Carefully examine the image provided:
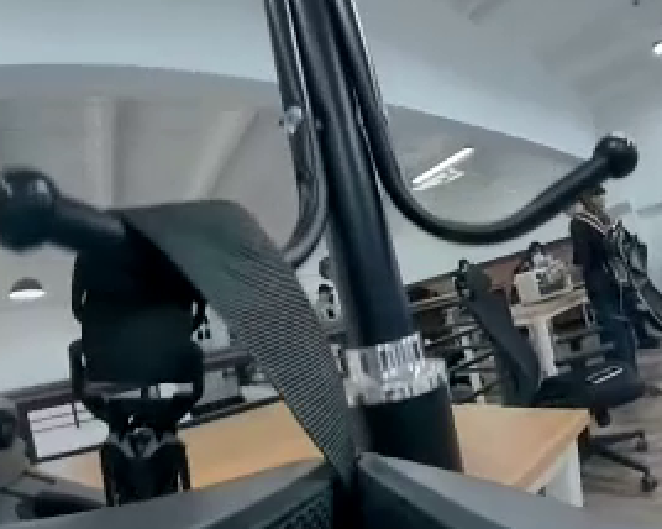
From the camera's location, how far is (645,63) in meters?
3.565

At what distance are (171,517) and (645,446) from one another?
2287 mm

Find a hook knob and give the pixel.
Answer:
[20, 206]

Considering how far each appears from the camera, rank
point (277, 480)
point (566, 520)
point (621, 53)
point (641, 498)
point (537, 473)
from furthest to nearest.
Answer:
point (621, 53), point (641, 498), point (537, 473), point (277, 480), point (566, 520)

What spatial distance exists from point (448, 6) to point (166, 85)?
2635mm

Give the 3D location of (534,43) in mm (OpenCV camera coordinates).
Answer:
(2116, -2380, 3321)

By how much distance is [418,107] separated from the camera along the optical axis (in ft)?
7.416

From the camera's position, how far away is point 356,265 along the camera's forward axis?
0.161 meters

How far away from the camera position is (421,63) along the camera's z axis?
2.410 meters

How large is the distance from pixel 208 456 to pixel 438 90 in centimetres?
255.2

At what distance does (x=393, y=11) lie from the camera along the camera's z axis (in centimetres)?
241.2

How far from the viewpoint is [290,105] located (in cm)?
17.5

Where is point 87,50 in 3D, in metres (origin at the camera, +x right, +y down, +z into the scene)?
(-0.998, -0.871, 1.282)

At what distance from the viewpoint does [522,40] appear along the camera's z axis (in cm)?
329.3

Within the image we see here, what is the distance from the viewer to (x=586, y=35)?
3.214 meters

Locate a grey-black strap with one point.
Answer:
(235, 312)

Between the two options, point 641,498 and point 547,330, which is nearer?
point 641,498

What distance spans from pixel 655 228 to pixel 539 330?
336.7cm

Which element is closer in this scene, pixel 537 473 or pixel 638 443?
pixel 537 473
